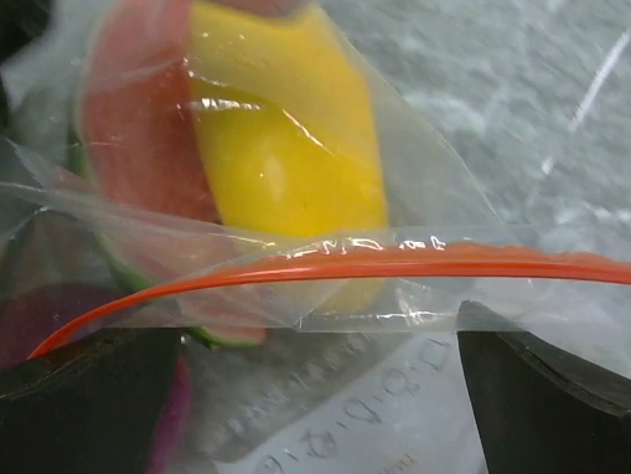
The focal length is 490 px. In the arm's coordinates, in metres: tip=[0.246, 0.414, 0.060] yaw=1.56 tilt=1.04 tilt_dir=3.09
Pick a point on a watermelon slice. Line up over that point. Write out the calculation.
Watermelon slice: pixel (133, 130)
Spot straight below the gripper: (314, 318)
Gap right in the picture ≈ -0.062 m
Gap up in the picture ≈ 0.060 m
Picture right, in the arm's axes = (cos(yaw), sin(yaw)) = (cos(1.56), sin(1.56)) = (0.011, 1.000)
Picture up, in the arm's axes = (-sin(yaw), cos(yaw)) = (-1.000, 0.011)
Move = gap right · picture right + gap up · picture up = -0.062 · (0.011, 1.000) + 0.060 · (-1.000, 0.011) = (-0.061, -0.061) m
Target = tip + move = (0.246, 0.414) + (-0.061, -0.061) = (0.185, 0.353) m
Distance to move = √((-0.061)² + (-0.061)²) = 0.086 m
Lined up before moving (within 0.02 m)? 0.086 ≥ 0.02, so no
